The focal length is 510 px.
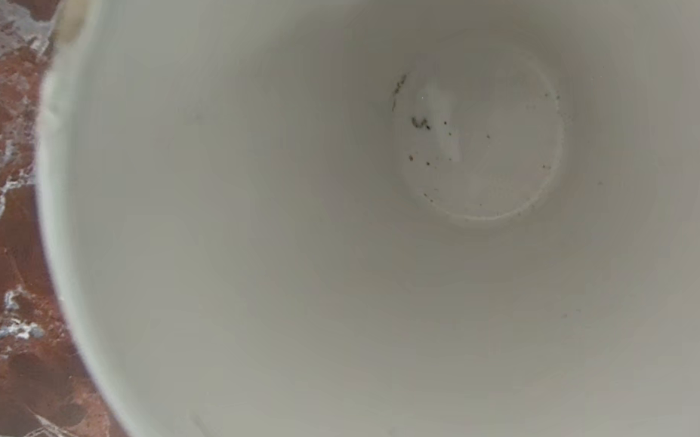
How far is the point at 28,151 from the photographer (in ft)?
0.660

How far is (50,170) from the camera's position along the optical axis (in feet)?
0.203

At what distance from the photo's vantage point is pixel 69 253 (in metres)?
0.062

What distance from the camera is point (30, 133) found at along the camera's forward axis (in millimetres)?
199

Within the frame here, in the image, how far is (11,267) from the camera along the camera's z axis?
0.218 metres

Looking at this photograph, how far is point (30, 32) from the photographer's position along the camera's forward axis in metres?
0.188

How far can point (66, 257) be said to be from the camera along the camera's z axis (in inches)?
2.45

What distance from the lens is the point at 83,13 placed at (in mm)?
57
